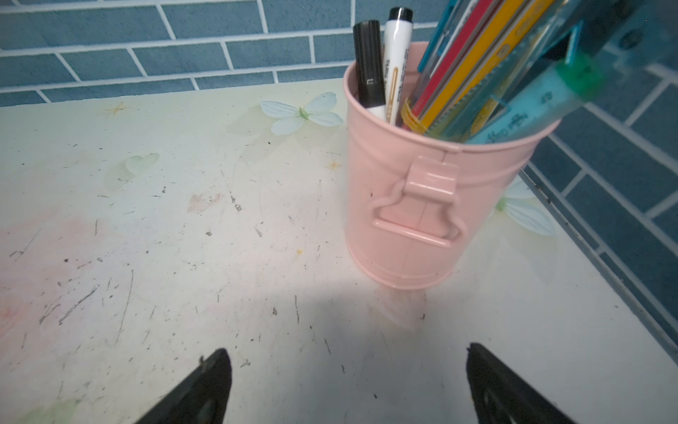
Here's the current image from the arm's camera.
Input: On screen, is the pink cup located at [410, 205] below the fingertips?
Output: No.
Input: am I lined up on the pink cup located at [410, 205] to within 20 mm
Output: No.
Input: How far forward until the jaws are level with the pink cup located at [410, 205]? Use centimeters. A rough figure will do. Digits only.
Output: 4
